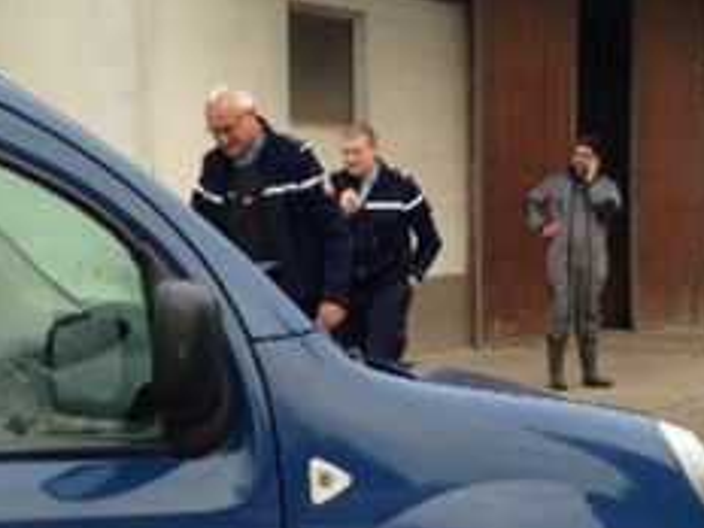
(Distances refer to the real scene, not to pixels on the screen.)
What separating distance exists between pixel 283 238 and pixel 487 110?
8.47 meters

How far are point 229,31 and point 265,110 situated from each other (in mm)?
685

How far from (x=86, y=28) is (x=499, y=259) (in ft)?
16.7

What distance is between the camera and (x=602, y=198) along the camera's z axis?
39.8 ft

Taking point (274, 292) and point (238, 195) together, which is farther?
point (238, 195)

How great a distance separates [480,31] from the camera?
15659 mm

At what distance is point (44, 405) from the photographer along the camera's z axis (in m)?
2.70

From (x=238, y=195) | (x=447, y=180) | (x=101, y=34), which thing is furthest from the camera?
(x=447, y=180)

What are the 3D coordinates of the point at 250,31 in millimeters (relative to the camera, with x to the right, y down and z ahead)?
(-727, -1658, 12987)

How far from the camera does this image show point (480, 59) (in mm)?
15638

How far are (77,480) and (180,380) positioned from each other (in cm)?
21

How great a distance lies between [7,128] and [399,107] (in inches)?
478

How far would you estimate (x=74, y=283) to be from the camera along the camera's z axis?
9.10 feet

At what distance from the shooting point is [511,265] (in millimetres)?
16060

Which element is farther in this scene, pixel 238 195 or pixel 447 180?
pixel 447 180

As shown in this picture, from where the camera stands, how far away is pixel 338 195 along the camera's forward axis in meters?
8.13

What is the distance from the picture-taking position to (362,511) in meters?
2.82

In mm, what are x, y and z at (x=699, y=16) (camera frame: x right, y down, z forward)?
(3854, -2742, 20134)

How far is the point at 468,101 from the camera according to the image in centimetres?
1564

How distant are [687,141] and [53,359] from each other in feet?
57.9

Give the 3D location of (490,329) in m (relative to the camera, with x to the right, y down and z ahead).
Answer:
(1.21, 0.57, 15.79)

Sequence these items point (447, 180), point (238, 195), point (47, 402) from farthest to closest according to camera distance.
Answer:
point (447, 180) → point (238, 195) → point (47, 402)

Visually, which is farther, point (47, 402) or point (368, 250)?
point (368, 250)
